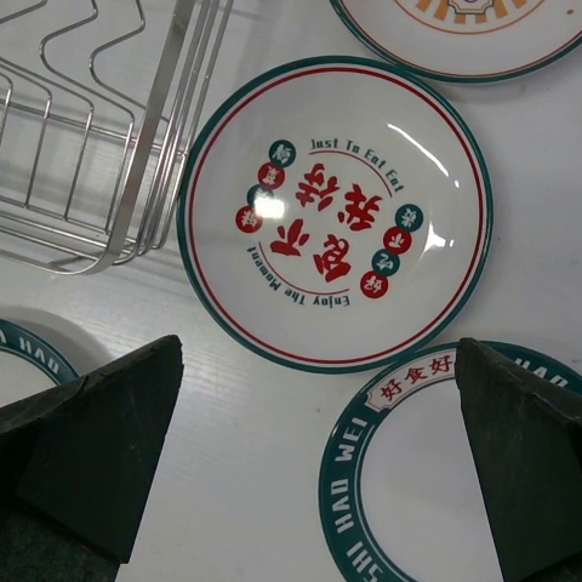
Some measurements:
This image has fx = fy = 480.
<question>Estimate the straight-line distance from the gripper tips to the rack at pixel (69, 100). Give it in millimetres.</question>
<answer>approx. 302 mm</answer>
<question>Quick one: lateral offset from the jaws to the plate at pixel (336, 215) in millimetres?</question>
<answer>right by 6 mm</answer>
<question>If I'm looking through this camera, how far away is the plate at pixel (336, 215) in millimetres?</question>
<answer>approx. 319 mm</answer>
